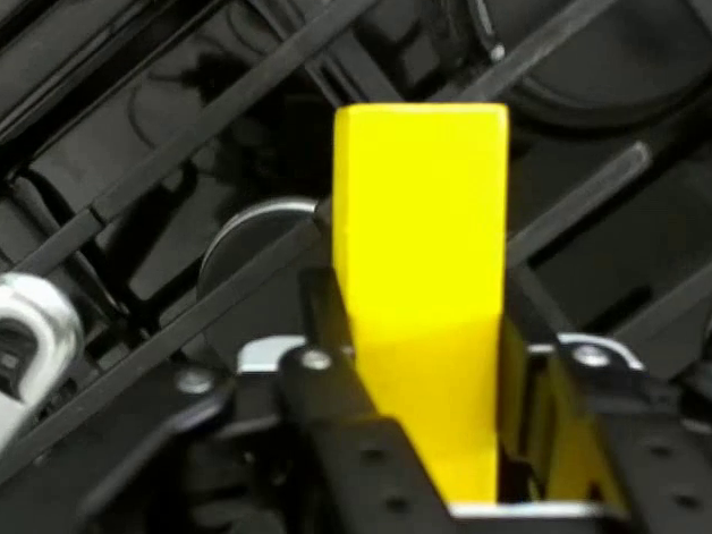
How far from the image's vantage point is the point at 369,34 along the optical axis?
330mm

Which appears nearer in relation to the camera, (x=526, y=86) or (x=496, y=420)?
(x=496, y=420)

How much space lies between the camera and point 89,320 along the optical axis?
0.342 meters

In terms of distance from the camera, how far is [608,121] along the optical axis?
343 mm

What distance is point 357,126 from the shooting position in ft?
0.516

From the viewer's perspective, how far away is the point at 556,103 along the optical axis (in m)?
0.336

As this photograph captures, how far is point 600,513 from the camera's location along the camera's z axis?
10.1 cm

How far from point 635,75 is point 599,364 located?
233mm

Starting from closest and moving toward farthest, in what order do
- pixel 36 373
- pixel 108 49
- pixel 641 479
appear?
pixel 641 479 → pixel 36 373 → pixel 108 49

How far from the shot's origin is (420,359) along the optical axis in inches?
6.35

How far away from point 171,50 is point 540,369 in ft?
0.784

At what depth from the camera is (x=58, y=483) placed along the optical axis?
0.314ft

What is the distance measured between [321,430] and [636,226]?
284 millimetres

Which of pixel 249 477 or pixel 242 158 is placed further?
pixel 242 158

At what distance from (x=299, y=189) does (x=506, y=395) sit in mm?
202

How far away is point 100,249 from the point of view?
0.340 metres

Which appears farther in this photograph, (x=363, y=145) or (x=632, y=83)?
(x=632, y=83)

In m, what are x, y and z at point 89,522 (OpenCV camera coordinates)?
(-0.029, 0.028, 0.090)

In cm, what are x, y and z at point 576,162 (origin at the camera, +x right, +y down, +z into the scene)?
(8.9, -4.3, 35.1)

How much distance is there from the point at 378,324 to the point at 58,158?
0.726 ft

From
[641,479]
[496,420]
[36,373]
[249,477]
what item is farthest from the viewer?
[36,373]

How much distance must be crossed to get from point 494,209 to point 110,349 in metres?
0.231

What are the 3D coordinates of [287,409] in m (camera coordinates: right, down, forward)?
(-0.010, 0.020, 0.117)
